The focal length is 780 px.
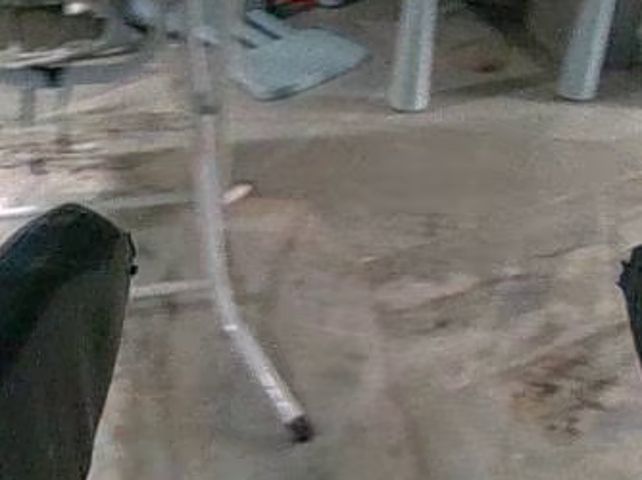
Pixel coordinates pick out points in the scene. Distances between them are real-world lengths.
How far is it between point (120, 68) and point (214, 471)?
0.53 meters

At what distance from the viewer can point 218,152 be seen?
3.399ft

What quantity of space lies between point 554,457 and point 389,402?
0.23m

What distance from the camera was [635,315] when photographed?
4.11 inches

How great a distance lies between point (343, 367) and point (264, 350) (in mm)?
120

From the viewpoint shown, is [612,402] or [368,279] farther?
[368,279]

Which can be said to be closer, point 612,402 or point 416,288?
point 612,402

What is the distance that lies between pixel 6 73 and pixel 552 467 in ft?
2.81

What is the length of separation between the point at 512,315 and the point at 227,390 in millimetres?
469

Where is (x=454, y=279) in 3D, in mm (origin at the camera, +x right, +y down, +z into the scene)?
(221, 66, 1303)

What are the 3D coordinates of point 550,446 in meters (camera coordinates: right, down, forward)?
(0.307, 0.277, 1.051)

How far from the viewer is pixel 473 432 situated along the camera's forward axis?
1.06m

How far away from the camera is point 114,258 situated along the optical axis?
0.09 metres

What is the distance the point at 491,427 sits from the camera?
3.511 ft

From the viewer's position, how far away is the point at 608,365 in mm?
1170

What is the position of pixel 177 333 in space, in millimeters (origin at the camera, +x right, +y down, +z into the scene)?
(-216, 140, 1166)

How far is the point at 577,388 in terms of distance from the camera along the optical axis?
3.716ft

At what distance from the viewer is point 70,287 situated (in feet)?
0.26

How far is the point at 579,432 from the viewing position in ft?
3.52

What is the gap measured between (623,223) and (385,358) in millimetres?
588
